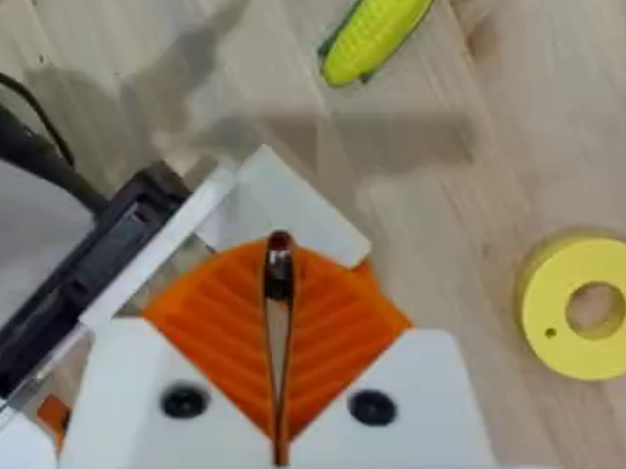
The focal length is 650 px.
Estimate the camera's range to point (625, 292).
a. 16.2 inches
b. 24.6 inches
a
Give an estimate of the distance between the vegetable at (381, 16) and point (269, 32).
a. 1.6 inches
b. 2.7 inches
c. 4.7 inches
d. 8.2 inches
b
Going by depth from the camera, is point (269, 32) the nearer one relative to point (246, 187)?
a. No
b. Yes
a
